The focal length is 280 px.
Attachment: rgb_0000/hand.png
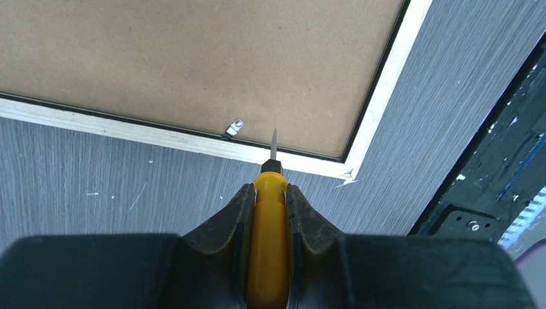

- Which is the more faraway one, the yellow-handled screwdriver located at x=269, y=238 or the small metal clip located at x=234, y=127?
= small metal clip
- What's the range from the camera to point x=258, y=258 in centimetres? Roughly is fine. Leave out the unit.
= 10
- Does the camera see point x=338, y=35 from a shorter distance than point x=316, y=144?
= Yes.
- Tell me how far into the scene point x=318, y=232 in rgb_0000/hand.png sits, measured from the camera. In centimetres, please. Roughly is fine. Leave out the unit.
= 8
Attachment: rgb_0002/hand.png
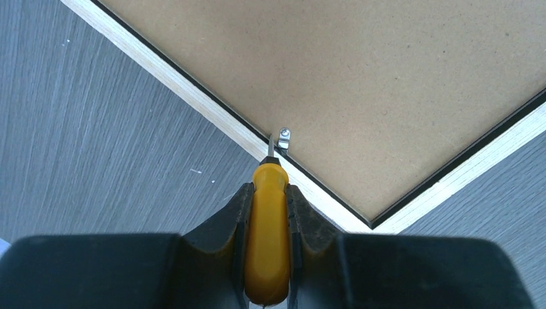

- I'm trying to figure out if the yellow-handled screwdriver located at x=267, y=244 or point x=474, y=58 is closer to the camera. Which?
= yellow-handled screwdriver located at x=267, y=244
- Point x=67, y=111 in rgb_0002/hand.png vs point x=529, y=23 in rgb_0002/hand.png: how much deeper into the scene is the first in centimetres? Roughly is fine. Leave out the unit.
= 9
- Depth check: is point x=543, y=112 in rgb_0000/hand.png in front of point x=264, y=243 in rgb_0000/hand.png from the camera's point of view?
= No.
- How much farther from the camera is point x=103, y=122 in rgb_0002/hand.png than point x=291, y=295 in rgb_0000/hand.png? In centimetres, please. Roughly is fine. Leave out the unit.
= 16
